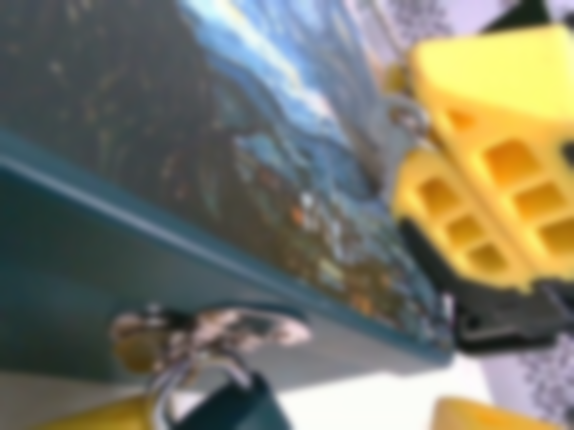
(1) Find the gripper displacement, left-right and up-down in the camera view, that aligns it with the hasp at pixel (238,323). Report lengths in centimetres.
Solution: left: 1.0 centimetres, up: 3.5 centimetres
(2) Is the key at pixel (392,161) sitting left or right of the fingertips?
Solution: right
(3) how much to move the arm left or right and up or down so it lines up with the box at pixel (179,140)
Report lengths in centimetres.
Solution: left: 1.5 centimetres, up: 6.3 centimetres
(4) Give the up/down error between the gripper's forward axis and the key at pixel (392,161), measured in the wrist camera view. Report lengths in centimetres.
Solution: up: 4.9 centimetres
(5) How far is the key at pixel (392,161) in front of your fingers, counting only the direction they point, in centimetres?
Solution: 3.3 centimetres
